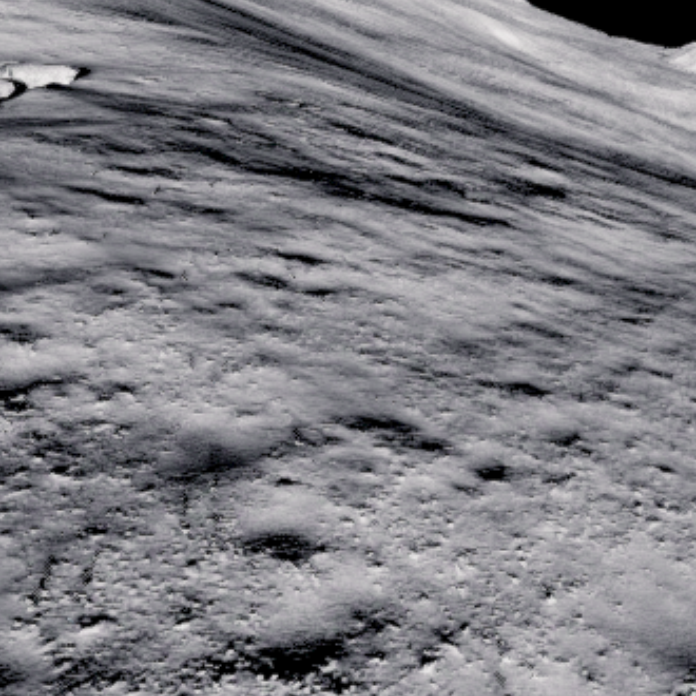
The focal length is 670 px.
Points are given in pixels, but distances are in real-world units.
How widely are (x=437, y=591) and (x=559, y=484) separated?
212 cm

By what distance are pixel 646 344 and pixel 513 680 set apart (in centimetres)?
723

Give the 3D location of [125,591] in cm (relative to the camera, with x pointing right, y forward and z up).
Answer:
(-155, 520, -176)

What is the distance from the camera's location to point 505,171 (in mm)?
19096

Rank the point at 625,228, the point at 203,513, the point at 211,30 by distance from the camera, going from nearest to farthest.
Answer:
the point at 203,513
the point at 625,228
the point at 211,30

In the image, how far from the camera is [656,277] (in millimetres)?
14014

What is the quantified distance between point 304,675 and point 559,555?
2.58 metres

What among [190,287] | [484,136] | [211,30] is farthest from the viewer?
[211,30]

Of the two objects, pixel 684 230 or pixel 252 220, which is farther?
pixel 684 230

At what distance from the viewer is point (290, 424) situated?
7120 mm

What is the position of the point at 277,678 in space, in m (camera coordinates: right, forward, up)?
(-0.45, 4.74, -2.26)

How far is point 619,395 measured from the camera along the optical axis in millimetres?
8798

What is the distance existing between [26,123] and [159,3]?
22.5m

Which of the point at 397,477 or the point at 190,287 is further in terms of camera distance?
the point at 190,287

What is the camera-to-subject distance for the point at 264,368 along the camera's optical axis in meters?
7.90

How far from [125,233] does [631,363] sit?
7.72 meters

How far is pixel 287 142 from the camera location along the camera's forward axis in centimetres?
1646

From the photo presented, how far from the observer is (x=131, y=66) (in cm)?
2105

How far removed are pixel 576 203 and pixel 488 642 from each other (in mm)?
15382

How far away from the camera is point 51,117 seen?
15525 millimetres

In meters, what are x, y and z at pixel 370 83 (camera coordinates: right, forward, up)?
(1.10, 28.14, 10.81)

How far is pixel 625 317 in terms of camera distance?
11446 millimetres

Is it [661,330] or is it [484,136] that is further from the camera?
[484,136]
